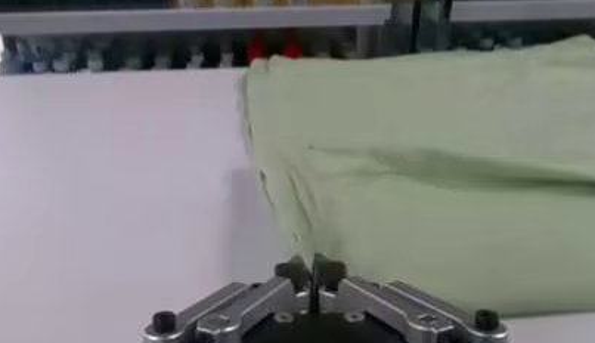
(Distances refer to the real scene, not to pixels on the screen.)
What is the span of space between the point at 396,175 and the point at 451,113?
92 mm

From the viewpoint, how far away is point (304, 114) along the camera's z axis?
37.4cm

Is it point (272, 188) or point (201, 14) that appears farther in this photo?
point (201, 14)

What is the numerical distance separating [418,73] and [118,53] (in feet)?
2.943

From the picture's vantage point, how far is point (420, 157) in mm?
316

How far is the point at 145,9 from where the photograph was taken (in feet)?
2.995

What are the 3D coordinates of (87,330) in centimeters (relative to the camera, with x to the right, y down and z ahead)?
(-9.3, 7.0, 21.4)

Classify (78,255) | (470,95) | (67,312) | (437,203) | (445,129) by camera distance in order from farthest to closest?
(470,95) > (445,129) > (437,203) > (78,255) > (67,312)

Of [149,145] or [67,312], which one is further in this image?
[149,145]

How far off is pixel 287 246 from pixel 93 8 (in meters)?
0.831

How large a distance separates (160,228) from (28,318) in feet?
0.256

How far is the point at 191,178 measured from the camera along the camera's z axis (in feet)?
1.030

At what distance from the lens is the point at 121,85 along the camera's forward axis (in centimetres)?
43.0

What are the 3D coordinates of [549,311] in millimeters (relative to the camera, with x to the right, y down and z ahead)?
(118, 65, 235)

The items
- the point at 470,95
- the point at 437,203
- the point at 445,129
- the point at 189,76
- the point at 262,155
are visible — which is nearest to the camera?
the point at 437,203

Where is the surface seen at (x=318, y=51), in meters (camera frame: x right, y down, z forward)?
(0.049, -0.292, 1.173)

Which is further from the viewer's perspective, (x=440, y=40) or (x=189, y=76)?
(x=440, y=40)

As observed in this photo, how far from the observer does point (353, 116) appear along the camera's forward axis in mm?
373

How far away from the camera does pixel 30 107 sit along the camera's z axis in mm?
393

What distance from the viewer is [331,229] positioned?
0.912ft

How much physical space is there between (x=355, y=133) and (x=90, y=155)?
7.34 inches

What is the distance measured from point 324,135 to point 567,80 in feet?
0.787

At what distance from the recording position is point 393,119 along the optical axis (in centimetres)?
36.9
